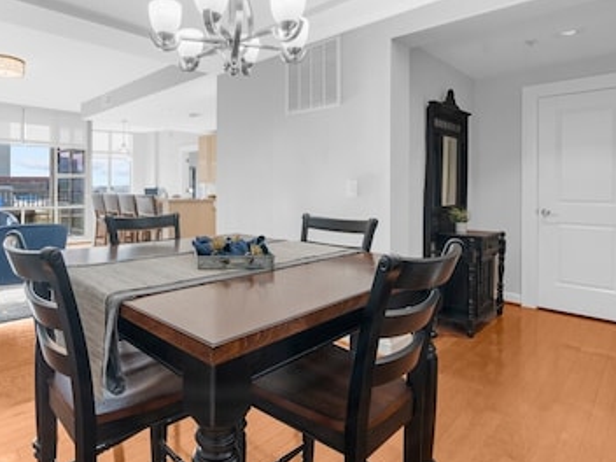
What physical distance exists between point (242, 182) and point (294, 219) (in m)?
0.71

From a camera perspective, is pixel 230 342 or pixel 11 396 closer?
pixel 230 342

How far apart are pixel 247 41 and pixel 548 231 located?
3537 mm

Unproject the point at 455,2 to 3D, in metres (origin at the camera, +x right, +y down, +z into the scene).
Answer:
(0.86, -1.40, 2.69)

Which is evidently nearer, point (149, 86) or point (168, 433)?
point (168, 433)

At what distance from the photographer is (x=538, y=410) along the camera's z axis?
8.46 ft

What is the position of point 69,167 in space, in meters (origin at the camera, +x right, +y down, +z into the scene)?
(-4.72, -1.25, 7.72)

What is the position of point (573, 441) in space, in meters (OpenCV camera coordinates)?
(1.15, 0.93, 2.32)

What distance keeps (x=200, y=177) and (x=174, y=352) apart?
7201mm

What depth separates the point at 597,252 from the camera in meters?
4.19

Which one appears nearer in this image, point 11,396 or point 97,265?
point 97,265

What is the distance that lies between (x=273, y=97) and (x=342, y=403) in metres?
2.86

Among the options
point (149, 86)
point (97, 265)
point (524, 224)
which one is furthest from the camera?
point (149, 86)

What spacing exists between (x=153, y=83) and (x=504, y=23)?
4023 mm

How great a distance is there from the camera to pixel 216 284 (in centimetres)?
137

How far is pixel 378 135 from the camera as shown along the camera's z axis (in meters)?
3.04

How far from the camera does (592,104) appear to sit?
4085 mm

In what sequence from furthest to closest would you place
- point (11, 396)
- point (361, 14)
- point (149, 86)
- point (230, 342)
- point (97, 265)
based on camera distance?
point (149, 86) → point (361, 14) → point (11, 396) → point (97, 265) → point (230, 342)

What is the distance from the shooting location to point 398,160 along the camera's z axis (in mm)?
3055

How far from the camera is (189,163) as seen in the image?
9.63m

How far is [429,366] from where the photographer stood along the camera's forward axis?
1683 millimetres

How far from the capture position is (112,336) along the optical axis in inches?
43.1

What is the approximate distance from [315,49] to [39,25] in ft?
7.03
